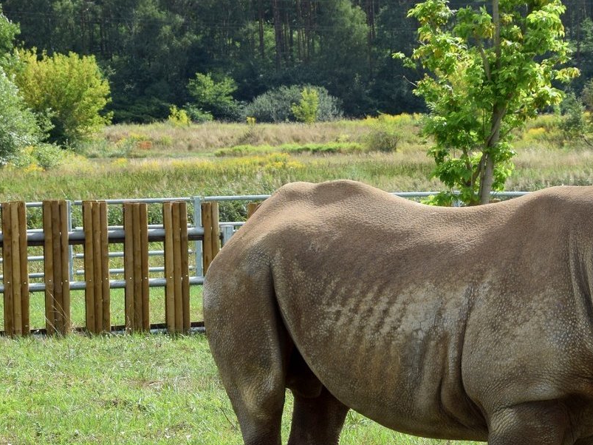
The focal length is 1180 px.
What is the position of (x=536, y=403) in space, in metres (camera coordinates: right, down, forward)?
(0.91, 0.69, 4.40)

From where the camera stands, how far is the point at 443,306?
486 cm

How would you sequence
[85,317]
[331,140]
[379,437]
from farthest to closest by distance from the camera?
1. [331,140]
2. [85,317]
3. [379,437]

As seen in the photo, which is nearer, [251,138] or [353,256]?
[353,256]

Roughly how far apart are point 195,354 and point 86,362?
3.56 feet

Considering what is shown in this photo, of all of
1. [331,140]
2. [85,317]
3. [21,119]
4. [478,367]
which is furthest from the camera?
[331,140]

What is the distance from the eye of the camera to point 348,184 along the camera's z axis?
5.95m

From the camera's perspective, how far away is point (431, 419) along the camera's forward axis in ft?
16.3

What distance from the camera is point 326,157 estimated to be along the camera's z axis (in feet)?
160

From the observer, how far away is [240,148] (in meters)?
57.9

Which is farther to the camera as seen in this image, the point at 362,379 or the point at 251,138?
the point at 251,138

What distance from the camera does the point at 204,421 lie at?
873cm

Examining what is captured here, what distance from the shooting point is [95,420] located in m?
8.77

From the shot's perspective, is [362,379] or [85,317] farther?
[85,317]

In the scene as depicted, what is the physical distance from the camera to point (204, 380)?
10.4m

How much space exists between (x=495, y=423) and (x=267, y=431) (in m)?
1.50

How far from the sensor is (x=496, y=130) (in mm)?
13511

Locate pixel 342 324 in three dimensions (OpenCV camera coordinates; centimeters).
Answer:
(20, 46, 524)

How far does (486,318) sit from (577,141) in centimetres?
5116

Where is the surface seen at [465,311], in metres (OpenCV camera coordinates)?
(0.69, 0.36, 4.76)

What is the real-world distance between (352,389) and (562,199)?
127 cm

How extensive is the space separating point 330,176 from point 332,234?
30.8 meters

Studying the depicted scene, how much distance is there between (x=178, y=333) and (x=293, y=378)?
8.04 meters
